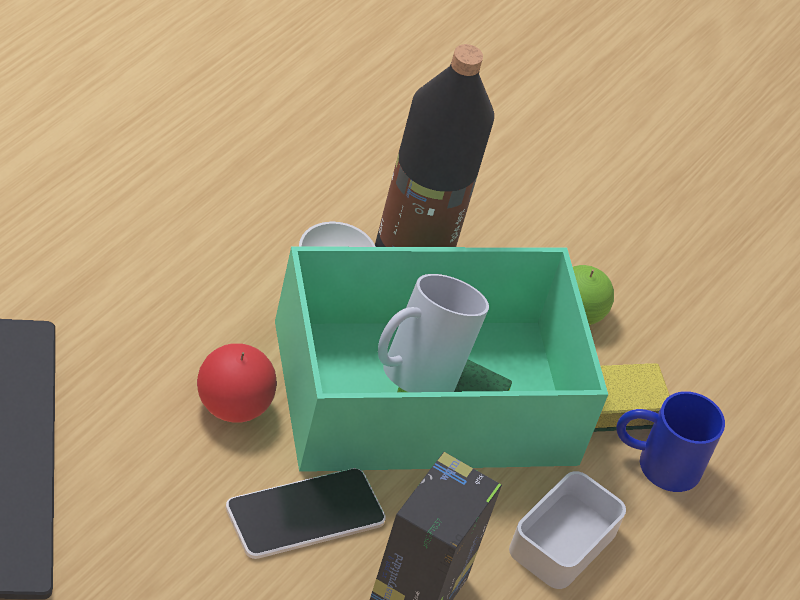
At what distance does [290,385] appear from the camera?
2.278 meters

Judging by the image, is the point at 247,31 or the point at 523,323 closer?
the point at 523,323

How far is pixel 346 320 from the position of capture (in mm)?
2371

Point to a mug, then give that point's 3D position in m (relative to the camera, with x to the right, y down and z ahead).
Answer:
(677, 439), at (0.284, 0.143, 2.250)

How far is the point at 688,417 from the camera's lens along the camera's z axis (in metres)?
2.317

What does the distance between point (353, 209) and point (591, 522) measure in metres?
0.477

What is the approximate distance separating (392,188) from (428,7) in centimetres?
46.1

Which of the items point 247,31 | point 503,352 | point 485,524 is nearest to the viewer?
point 485,524

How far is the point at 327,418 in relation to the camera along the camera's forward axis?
2.174 meters

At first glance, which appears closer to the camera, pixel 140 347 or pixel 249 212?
pixel 140 347

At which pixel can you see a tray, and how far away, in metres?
(567, 529), 2.246 metres

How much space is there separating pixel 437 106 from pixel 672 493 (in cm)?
47.4

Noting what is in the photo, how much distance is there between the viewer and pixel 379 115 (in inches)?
102.54

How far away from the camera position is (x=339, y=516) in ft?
7.208

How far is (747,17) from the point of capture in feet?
9.367

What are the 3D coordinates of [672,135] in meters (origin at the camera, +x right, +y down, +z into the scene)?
(0.332, -0.200, 2.677)

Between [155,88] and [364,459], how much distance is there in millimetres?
580

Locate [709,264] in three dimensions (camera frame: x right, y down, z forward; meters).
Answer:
(0.358, -0.041, 2.542)

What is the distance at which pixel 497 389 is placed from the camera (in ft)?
7.554
